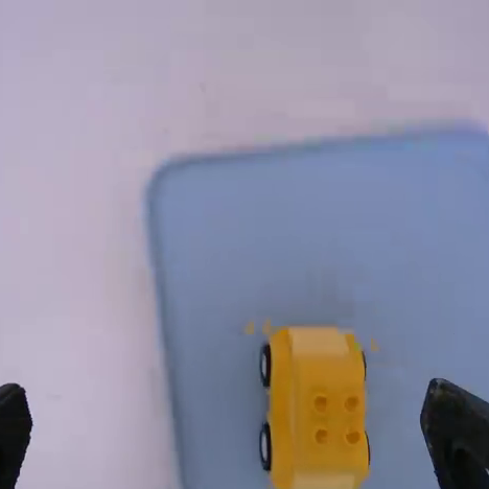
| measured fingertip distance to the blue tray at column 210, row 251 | 19.3 cm. |
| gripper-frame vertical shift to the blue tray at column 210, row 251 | Down 4.9 cm. |
